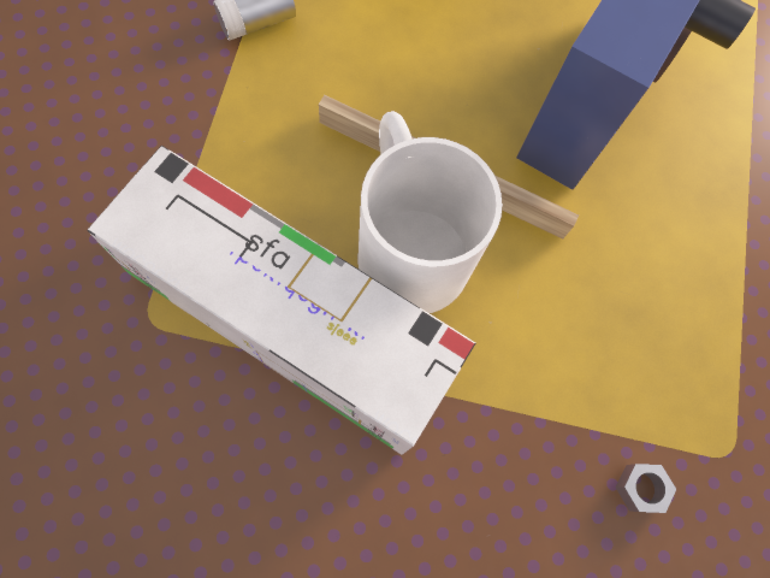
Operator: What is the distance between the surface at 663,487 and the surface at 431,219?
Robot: 20.7 centimeters
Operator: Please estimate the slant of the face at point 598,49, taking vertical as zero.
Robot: 90°
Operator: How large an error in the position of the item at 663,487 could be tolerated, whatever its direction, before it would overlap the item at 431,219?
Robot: 13.9 centimeters
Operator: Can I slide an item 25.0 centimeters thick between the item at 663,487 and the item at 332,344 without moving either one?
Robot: No
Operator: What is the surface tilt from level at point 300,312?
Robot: 0°
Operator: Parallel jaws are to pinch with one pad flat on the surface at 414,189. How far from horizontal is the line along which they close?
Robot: 0°
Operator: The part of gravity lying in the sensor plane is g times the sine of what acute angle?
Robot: 18°
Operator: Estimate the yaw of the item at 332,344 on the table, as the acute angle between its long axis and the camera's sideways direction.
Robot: 33°
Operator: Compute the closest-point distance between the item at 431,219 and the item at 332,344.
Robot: 1.0 centimeters
